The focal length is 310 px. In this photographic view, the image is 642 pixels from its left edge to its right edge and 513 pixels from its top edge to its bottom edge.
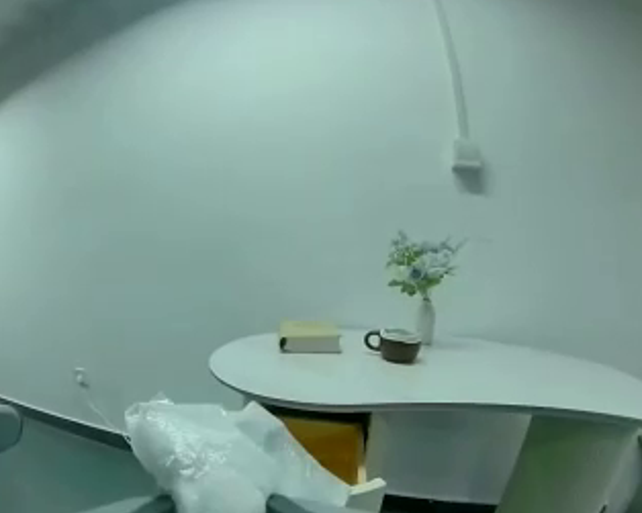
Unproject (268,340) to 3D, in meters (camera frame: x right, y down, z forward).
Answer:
(-0.151, 0.249, 0.907)

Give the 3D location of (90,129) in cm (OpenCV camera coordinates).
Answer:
(-103.4, -69.1, 124.6)

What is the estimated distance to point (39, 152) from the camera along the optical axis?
128.7cm

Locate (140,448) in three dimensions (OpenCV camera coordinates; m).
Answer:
(-0.061, 0.066, 0.081)

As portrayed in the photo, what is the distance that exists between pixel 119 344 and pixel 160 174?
803mm

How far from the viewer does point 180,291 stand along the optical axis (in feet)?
3.84

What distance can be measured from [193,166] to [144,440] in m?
1.26

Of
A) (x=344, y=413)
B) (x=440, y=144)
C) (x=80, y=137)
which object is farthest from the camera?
(x=80, y=137)

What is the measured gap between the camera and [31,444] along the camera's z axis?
0.99 m

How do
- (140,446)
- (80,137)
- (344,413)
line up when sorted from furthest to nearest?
(80,137), (344,413), (140,446)

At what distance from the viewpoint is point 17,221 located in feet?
4.26

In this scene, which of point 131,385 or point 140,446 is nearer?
point 140,446

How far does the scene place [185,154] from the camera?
3.893ft

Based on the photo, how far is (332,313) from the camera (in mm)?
1111

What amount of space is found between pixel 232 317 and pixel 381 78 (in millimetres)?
1029

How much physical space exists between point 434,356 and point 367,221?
50.1 cm

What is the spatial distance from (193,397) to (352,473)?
864mm

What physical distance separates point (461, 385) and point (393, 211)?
0.64 m

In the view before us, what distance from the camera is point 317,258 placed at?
1.12 meters

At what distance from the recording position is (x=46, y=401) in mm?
1251

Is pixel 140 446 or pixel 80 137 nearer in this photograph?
pixel 140 446

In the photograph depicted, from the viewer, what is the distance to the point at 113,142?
4.028 ft
